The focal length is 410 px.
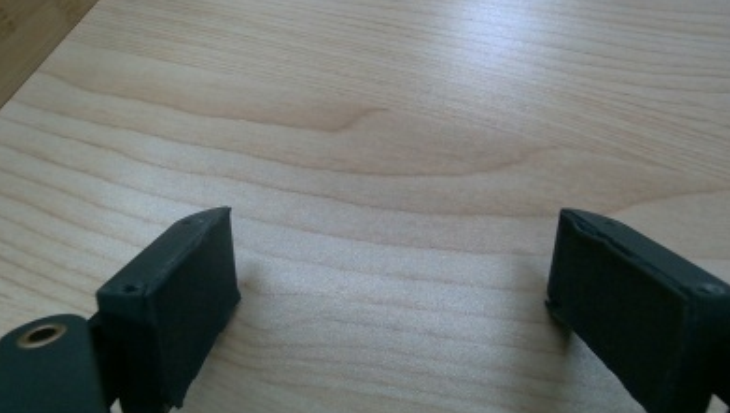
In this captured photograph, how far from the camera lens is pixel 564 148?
124 millimetres

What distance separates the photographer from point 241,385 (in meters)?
0.09

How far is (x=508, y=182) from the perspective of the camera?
11.8 cm

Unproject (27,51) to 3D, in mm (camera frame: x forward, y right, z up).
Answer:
(133, -113, 52)

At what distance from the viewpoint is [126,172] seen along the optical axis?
11.8 centimetres

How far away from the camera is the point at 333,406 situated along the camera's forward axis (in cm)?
9.0

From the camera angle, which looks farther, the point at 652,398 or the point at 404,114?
the point at 404,114

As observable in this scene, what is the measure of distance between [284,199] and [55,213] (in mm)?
64

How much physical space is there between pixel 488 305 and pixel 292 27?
0.12 m

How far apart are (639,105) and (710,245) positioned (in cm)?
4.9

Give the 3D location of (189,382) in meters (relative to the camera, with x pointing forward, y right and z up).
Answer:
(0.069, -0.030, -0.030)

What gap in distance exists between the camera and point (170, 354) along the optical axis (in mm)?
63

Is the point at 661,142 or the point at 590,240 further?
the point at 661,142

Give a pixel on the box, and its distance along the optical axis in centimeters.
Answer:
(10, 38), 12.7 centimeters

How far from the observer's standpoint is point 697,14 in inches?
6.09

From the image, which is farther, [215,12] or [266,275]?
[215,12]

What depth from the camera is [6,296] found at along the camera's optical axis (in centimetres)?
10.0

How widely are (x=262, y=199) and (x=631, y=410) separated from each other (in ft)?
0.34
